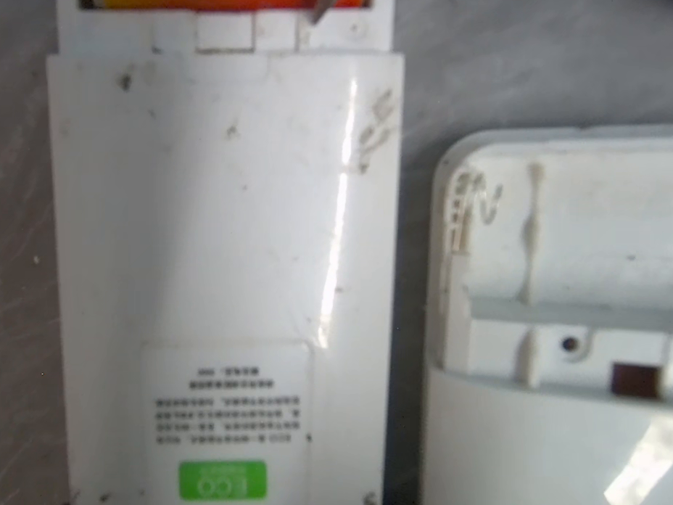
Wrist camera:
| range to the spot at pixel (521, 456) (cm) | 8.0 |
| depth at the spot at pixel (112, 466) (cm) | 7.8 |
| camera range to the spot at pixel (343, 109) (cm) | 8.0 |
